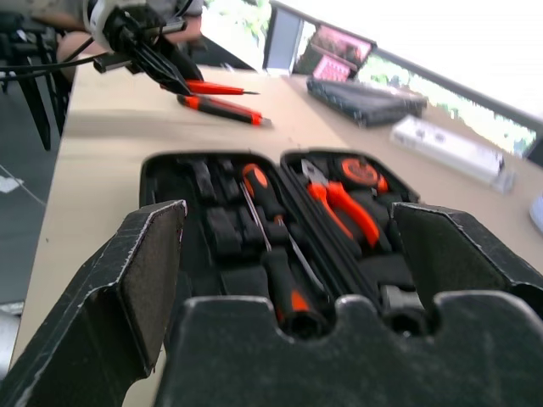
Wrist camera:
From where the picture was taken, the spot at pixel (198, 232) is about 29.4 centimetres away.
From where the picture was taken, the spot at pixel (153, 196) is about 30.1 centimetres away.
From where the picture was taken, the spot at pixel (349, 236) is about 29.8 centimetres away.
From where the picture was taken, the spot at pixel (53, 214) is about 28.9 centimetres away.
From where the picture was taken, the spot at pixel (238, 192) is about 34.4 centimetres away.
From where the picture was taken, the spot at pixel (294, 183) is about 34.9 centimetres away.
